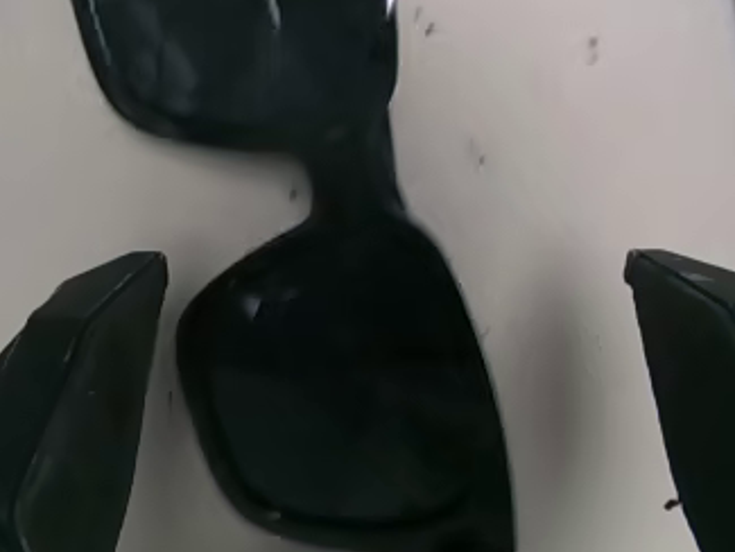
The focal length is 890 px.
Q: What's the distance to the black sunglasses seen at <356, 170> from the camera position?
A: About 6.1 inches.
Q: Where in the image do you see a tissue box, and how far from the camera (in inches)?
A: There isn't a tissue box in this view.
